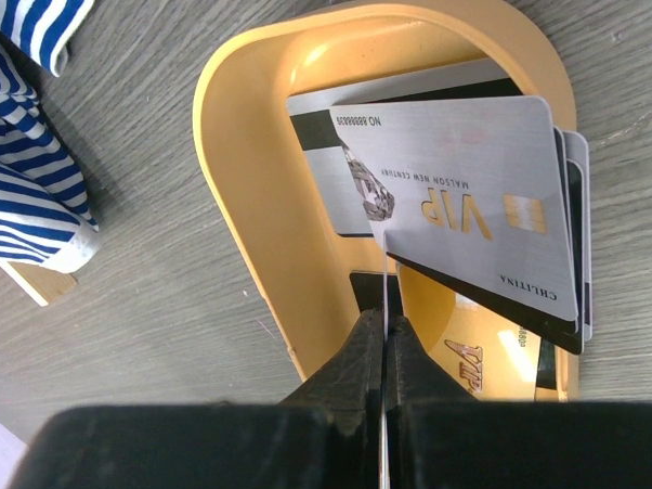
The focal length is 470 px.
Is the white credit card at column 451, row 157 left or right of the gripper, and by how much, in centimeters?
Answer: Looks like 1.7 cm right.
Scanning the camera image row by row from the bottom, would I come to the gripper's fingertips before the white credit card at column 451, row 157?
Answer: Yes.
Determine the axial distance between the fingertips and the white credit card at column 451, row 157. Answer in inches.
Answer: 0.5 in.
